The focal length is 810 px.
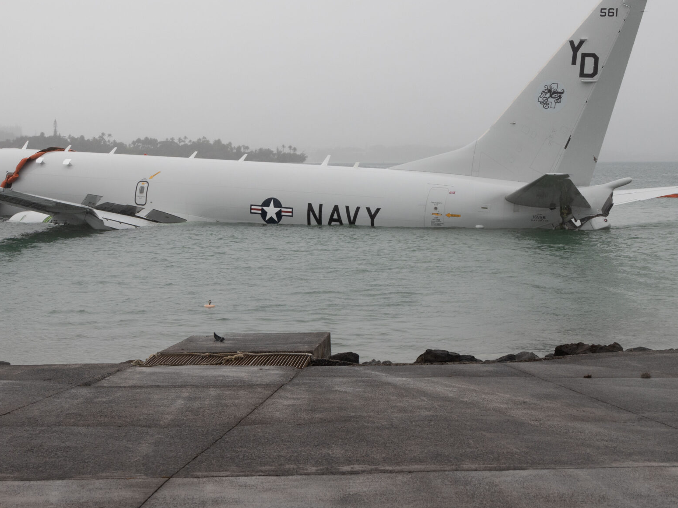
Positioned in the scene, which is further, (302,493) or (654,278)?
(654,278)

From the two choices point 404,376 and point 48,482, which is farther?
point 404,376

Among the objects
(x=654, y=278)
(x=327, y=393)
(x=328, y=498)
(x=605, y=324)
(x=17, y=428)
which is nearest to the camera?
(x=328, y=498)

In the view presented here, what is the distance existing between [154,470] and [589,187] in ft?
104

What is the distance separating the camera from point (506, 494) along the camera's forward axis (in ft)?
17.3

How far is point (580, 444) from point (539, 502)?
60.3 inches

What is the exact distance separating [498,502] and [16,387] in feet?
18.1

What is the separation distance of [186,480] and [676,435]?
3.93 metres

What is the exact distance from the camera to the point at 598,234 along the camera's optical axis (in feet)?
122

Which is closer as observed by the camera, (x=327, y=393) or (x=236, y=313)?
(x=327, y=393)

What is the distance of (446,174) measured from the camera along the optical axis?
37.1 metres

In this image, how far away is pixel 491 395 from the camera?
8476 mm

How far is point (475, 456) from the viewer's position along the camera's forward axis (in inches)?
241

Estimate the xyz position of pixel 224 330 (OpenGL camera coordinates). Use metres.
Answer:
(-2.44, -1.62, -17.24)

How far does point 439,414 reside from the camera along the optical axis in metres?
7.51

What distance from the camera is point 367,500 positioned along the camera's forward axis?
517 centimetres

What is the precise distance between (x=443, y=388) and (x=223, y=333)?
8744mm

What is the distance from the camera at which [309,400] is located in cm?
814

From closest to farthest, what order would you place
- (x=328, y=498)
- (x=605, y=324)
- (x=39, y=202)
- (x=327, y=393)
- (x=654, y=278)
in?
(x=328, y=498) < (x=327, y=393) < (x=605, y=324) < (x=654, y=278) < (x=39, y=202)

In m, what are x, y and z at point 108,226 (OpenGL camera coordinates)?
(-10.41, 1.23, -36.03)

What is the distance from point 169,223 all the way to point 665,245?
848 inches

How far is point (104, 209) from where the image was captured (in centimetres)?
3727

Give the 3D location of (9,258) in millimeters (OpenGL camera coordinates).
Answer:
(-11876, -162, -28622)
